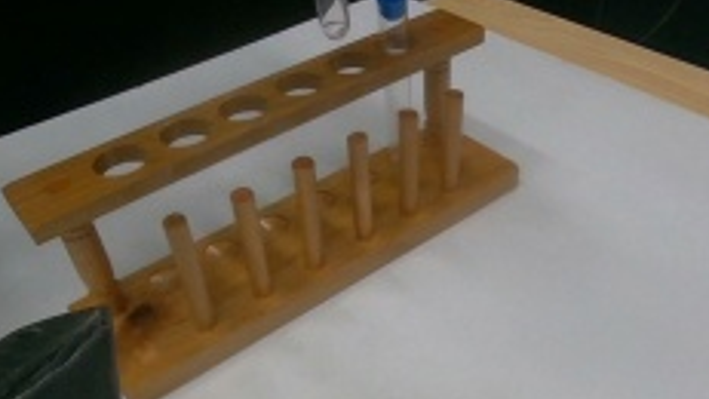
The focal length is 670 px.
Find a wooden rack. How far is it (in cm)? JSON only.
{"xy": [240, 280], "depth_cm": 32.0}
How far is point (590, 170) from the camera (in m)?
0.394
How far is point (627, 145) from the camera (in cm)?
41.1
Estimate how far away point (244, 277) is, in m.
0.321
